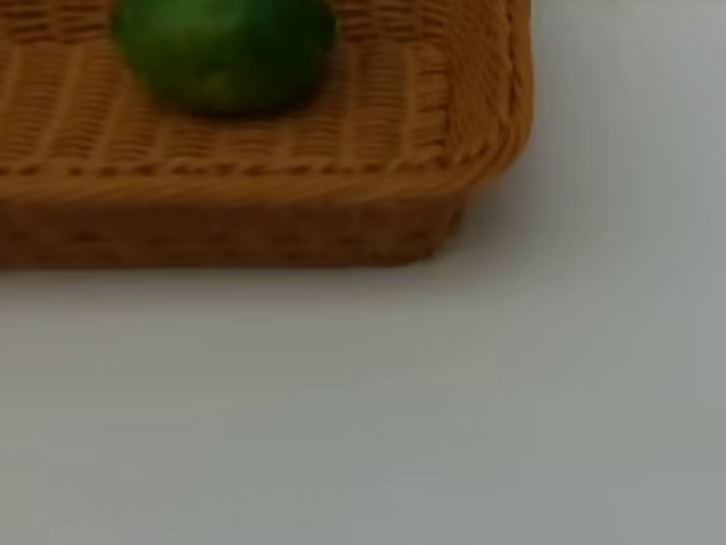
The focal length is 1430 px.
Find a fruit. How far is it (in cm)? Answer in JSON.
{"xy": [222, 24], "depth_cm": 57.8}
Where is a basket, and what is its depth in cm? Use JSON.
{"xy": [149, 224], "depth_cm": 52.4}
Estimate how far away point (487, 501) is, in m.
0.483
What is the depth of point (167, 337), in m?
0.535
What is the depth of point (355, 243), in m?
0.544
